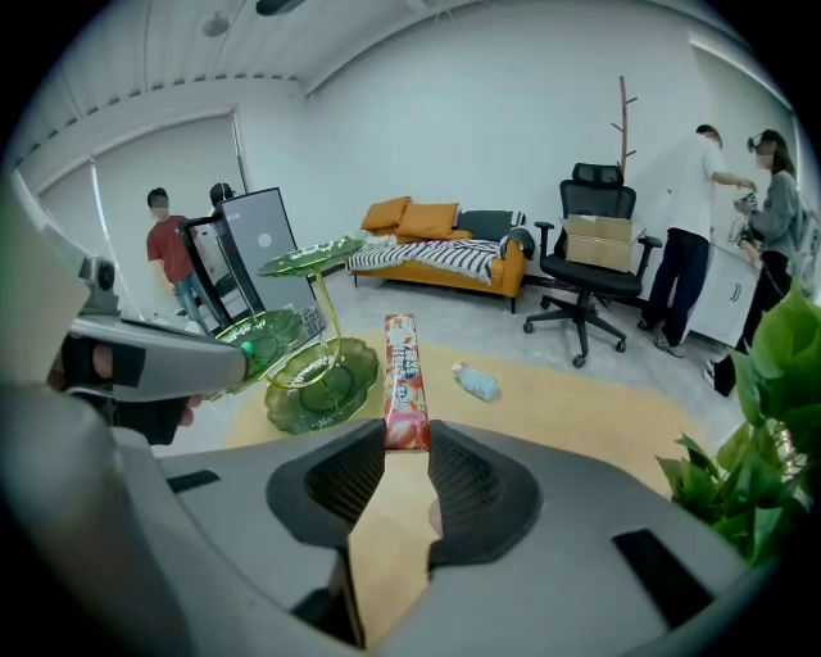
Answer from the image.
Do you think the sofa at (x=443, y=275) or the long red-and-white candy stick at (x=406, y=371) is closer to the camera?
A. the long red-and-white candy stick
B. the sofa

A.

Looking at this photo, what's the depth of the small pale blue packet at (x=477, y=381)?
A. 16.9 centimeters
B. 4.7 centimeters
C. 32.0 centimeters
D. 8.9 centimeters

C.

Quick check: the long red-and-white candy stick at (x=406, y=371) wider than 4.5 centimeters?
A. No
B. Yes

A.

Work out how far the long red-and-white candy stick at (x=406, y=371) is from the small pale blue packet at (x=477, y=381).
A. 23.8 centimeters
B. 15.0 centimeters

A.

